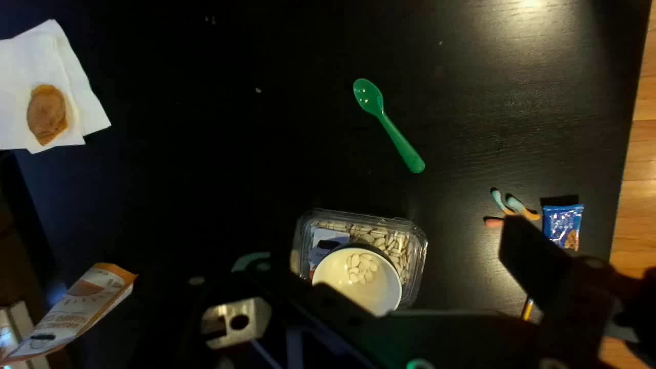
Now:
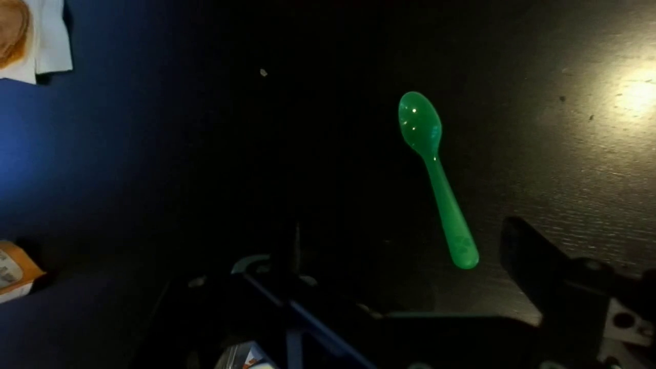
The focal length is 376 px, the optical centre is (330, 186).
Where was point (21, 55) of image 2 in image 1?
[66, 126]
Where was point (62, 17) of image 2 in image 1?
[91, 89]
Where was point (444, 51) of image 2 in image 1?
[370, 49]
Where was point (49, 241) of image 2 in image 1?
[133, 251]
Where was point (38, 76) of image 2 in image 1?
[84, 137]
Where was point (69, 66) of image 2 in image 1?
[109, 123]
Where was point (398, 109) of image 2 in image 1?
[354, 93]
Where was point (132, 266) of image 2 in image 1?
[204, 246]
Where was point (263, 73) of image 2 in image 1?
[258, 90]
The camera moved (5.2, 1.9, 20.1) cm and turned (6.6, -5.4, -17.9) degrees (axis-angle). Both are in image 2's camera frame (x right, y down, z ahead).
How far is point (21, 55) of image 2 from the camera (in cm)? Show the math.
In image 1: (66, 126)
Lens distortion: small
Corrected for the turn = (66, 126) rotated by (-6.6, 5.4, 17.9) degrees = (142, 104)
Parallax in x = 142 - 21 = 121 px
Pixels from centre = 142 - 330 = -188 px
Depth = (focal length · move right - pixels from centre · move ahead) / parallax = (376 · 5.2 - (-188) · 20.1) / 121 = (1955.2 - (-3778.8)) / 121 = 5734 / 121 = 47.4 cm
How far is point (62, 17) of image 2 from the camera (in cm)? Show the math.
In image 1: (91, 89)
Lens distortion: small
Corrected for the turn = (91, 89) rotated by (-6.6, 5.4, 17.9) degrees = (175, 79)
Parallax in x = 175 - 62 = 113 px
Pixels from centre = 175 - 330 = -155 px
Depth = (focal length · move right - pixels from centre · move ahead) / parallax = (376 · 5.2 - (-155) · 20.1) / 113 = (1955.2 - (-3115.5)) / 113 = 5070.7 / 113 = 44.9 cm
